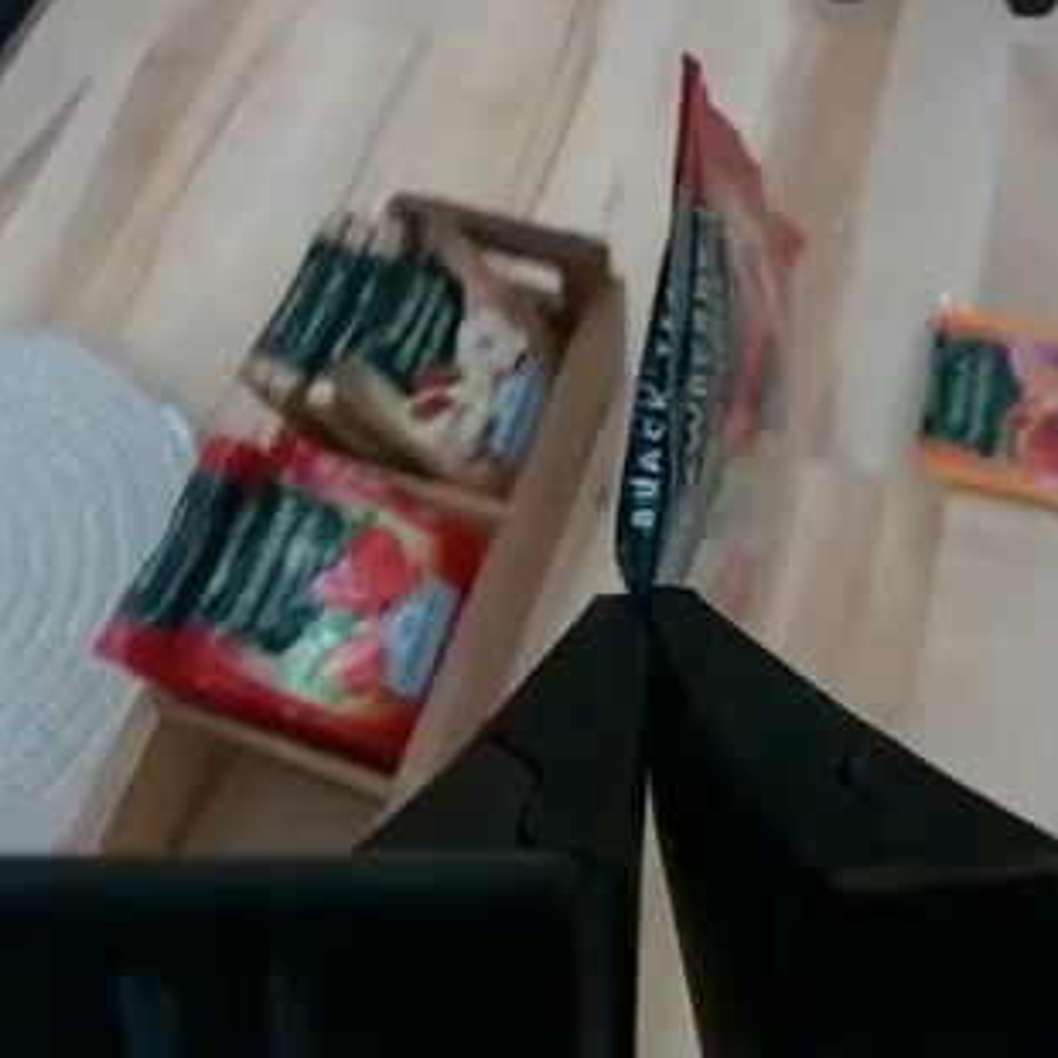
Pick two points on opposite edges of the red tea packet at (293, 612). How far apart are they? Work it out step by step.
Actual span ≈ 7.0 cm
Edge pixels: (241, 717), (364, 470)
Span in the image = √((364 − 241)² + (717 − 470)²) = 276 px
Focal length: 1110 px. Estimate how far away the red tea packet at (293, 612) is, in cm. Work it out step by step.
Distance = focal length × actual span / span in the image = 1110 × 7.0 / 276 = 28.2 cm
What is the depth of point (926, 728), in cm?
30.9
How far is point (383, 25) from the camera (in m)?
0.454
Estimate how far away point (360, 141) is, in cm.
42.5
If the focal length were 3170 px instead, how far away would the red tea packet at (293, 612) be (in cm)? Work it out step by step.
Distance = focal length × actual span / span in the image = 3170 × 7.0 / 276 = 80.4 cm
